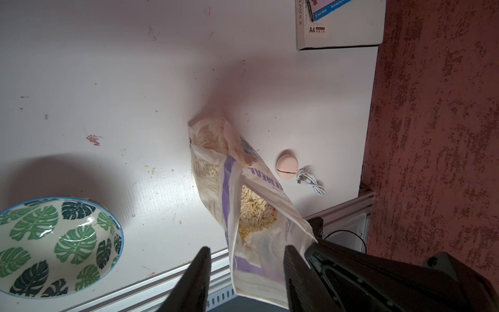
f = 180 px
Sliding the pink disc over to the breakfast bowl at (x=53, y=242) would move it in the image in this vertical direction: down.
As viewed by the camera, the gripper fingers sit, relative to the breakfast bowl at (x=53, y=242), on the right.
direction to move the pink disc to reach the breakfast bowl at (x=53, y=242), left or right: left
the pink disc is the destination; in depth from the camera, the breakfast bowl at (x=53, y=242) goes farther
